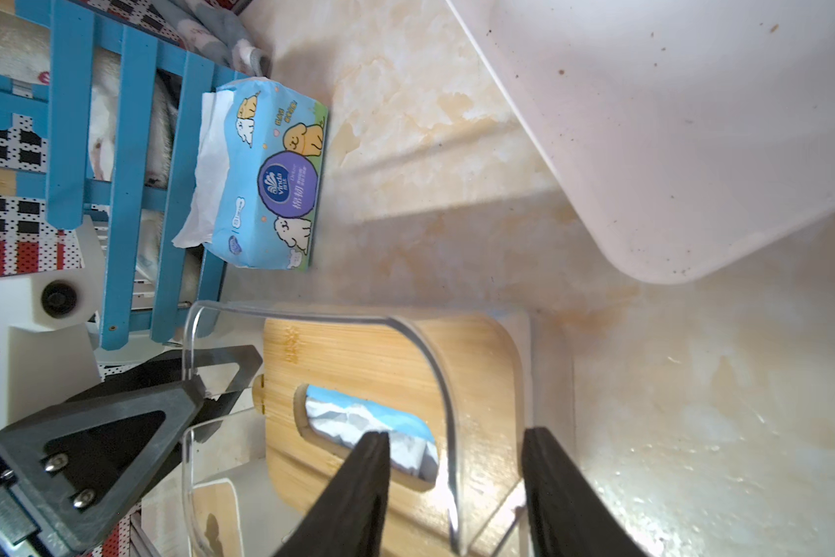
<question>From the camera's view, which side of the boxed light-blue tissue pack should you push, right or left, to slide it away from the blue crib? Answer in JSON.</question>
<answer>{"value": "left"}</answer>
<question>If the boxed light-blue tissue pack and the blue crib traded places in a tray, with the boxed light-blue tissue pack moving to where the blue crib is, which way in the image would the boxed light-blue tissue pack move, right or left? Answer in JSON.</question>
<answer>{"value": "left"}</answer>
